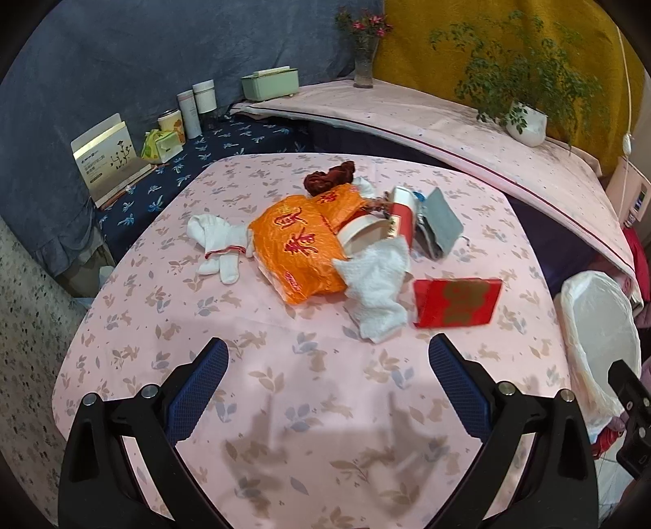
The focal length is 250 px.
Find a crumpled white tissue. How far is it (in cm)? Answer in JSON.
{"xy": [379, 285], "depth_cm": 21.8}
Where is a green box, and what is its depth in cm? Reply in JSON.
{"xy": [271, 84], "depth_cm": 71.5}
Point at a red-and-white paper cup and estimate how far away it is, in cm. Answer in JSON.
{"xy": [397, 222], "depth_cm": 23.9}
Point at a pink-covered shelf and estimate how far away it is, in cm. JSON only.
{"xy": [448, 122], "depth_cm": 60.1}
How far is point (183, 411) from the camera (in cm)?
6.5
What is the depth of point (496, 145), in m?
0.52
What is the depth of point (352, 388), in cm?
20.2
